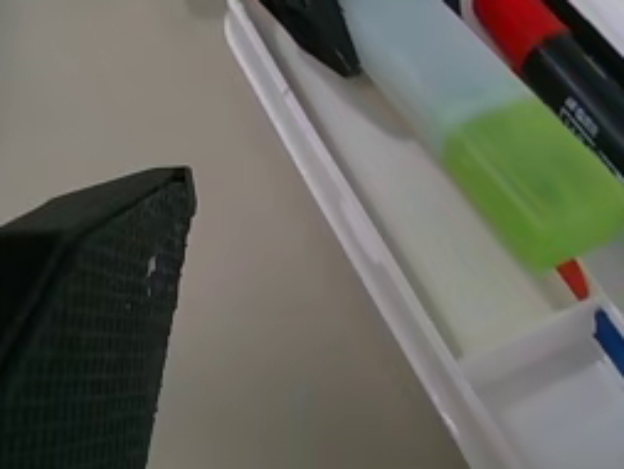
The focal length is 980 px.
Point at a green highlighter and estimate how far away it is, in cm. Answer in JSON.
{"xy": [546, 193], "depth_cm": 21.9}
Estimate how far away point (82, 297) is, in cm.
7.4
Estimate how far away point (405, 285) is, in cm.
21.9
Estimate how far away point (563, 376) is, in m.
0.215
